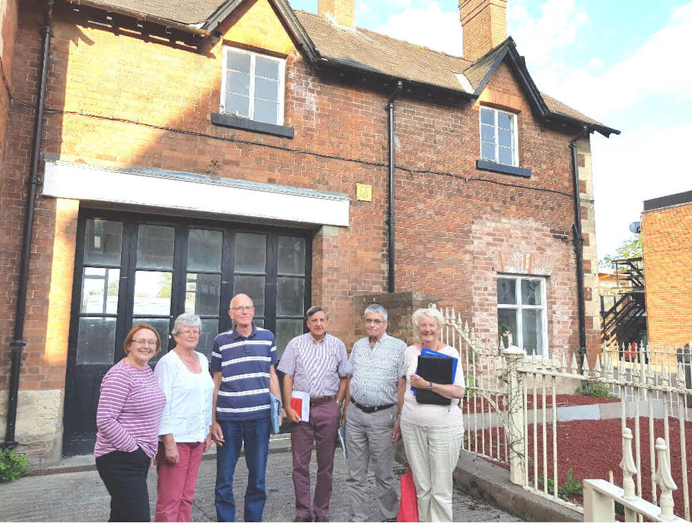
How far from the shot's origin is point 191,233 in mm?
6715

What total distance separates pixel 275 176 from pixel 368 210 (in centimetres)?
157

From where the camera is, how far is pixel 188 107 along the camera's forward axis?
651 centimetres

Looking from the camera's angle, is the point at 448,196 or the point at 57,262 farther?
the point at 448,196

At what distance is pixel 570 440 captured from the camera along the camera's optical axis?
240 inches

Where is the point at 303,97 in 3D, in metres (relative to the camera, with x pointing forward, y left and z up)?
(7.29, 0.65, 2.51)

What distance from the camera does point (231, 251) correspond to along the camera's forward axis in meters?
6.89

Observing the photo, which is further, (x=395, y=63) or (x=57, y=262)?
(x=395, y=63)

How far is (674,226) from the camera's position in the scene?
20.0 m

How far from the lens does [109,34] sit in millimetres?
6203

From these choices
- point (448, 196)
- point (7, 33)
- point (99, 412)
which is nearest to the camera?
point (99, 412)

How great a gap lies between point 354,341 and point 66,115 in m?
4.81

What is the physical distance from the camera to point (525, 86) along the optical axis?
9.20 meters

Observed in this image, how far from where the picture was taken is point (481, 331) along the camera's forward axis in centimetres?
823

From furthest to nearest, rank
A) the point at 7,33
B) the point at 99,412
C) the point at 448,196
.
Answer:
the point at 448,196 > the point at 7,33 > the point at 99,412

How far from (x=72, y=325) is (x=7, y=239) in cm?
125

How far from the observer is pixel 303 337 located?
4.23 metres

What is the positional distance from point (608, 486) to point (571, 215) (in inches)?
316

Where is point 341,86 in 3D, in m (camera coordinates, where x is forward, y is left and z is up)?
(7.62, 0.07, 2.81)

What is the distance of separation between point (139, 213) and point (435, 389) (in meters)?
4.80

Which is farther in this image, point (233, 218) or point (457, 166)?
point (457, 166)

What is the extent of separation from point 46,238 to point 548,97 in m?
9.86

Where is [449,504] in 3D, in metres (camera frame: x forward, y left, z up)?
(3.47, -0.76, -1.77)
